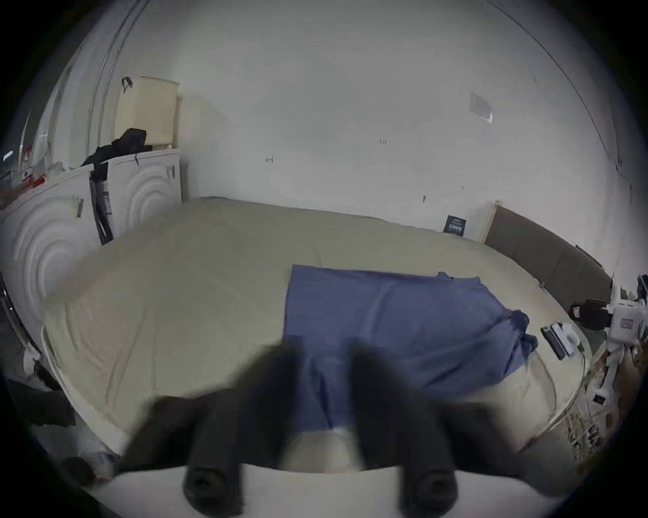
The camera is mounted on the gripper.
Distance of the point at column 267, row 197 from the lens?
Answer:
approx. 1112 millimeters
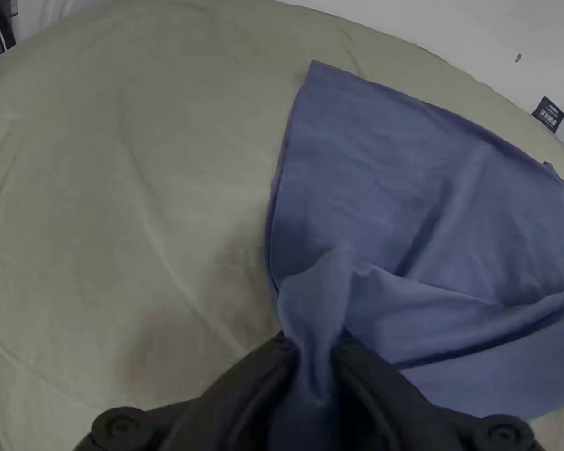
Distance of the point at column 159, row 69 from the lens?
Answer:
approx. 245 millimeters
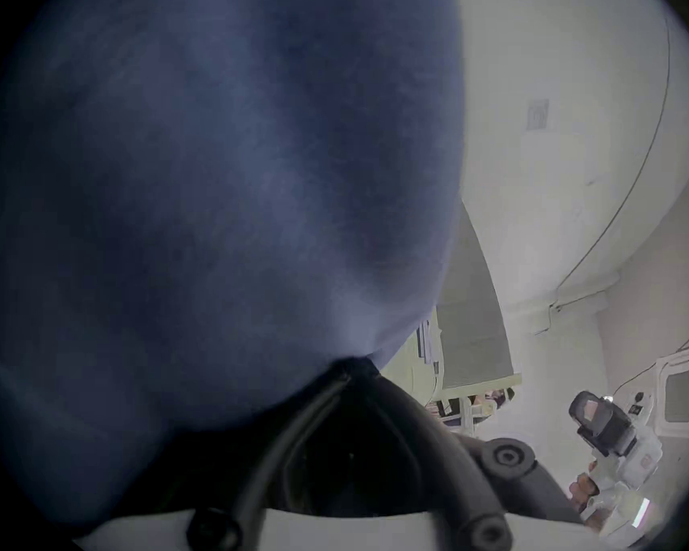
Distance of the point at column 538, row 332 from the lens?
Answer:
approx. 3865 millimeters
